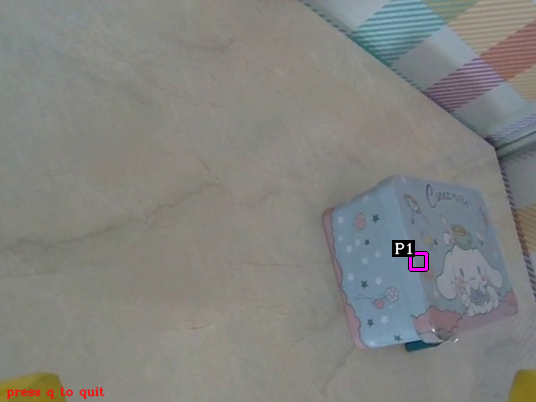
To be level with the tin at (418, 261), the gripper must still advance 0.212 m.
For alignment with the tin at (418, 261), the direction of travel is right.
